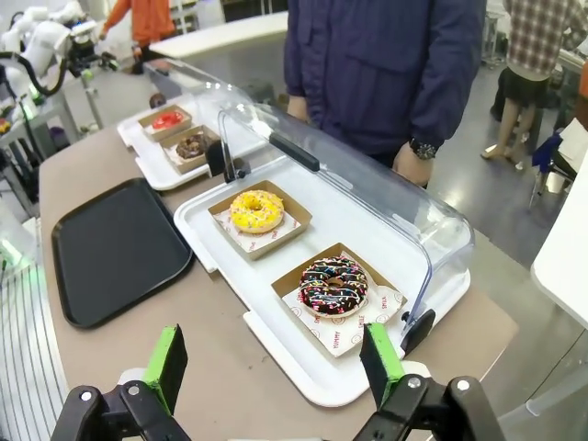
camera-to-yellow donut seen at (x=255, y=209) distance (inches) = 23.2
point (x=360, y=203) distance from viewpoint (inches) = 13.6
viewer distance to the tray seen at (x=115, y=251) (inches) = 22.2
distance the yellow donut seen at (x=255, y=209) to the tray seen at (x=115, y=251) (inches) = 11.1
point (x=319, y=277) z distance from camera (inches) = 17.7
depth to point (x=329, y=310) (inches) = 16.6
how much farther point (x=215, y=16) is than point (x=525, y=86) (inches) = 60.0
point (x=213, y=266) camera range (inches) = 19.5
